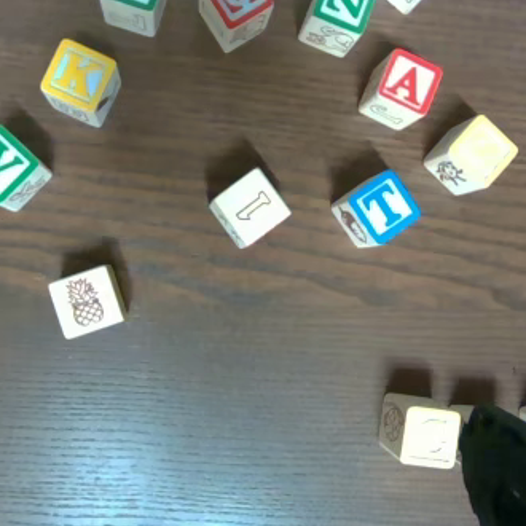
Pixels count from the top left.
To push the yellow-faced cube seen at [82, 83] away from the red-faced cube seen at [397, 99], which side of the yellow-faced cube seen at [82, 83] does my hand go on, right or left, from the camera's view? -> right
If the arm picks up the red-faced cube seen at [397, 99] and sets it down on the yellow-faced cube seen at [82, 83], is its sideways motion in the image rightward? -> no
